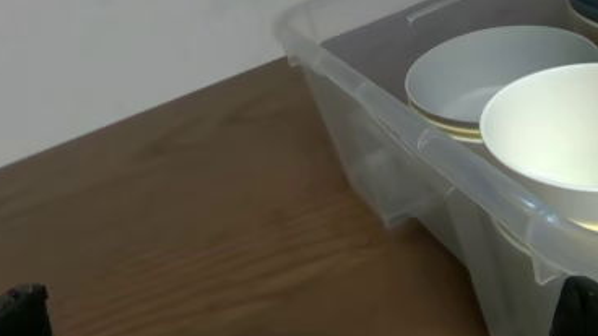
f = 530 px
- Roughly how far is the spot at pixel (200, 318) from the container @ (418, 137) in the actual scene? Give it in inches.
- About 8.1 in.
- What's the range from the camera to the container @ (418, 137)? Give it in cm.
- About 19.6 cm.
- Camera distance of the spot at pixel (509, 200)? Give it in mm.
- About 159 mm.
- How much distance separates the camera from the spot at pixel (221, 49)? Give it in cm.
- About 60.6 cm.
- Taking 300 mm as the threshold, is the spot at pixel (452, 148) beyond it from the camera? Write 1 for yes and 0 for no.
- 0
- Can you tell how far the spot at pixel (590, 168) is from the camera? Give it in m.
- About 0.205 m.
